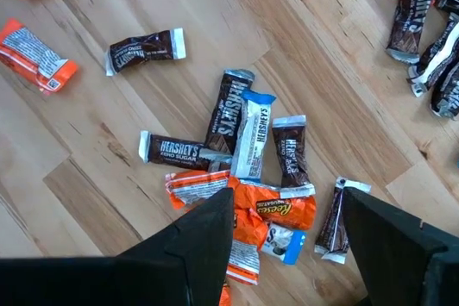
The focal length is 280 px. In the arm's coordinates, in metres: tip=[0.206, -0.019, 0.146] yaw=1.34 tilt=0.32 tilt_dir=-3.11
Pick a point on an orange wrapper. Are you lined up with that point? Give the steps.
Orange wrapper: at (20, 50)
Going straight down, the gripper lands at: (291, 165)
Gap right in the image ≈ -0.252 m
Gap up in the image ≈ 0.105 m
Image right, in the arm's axes = (cos(yaw), sin(yaw)) = (cos(1.34), sin(1.34)) = (0.229, 0.973)
Image up, in the arm's axes = (-sin(yaw), cos(yaw)) = (-0.973, 0.229)
Move = gap right × image right + gap up × image up = -0.252 × (0.229, 0.973) + 0.105 × (-0.973, 0.229) = (-0.160, -0.221) m
Target = tip + move = (0.206, -0.019) + (-0.160, -0.221) = (0.046, -0.240) m
Length of the move = √((-0.160)² + (-0.221)²) = 0.273 m
Lined up (within 0.02 m)? 0.273 ≥ 0.02, so no
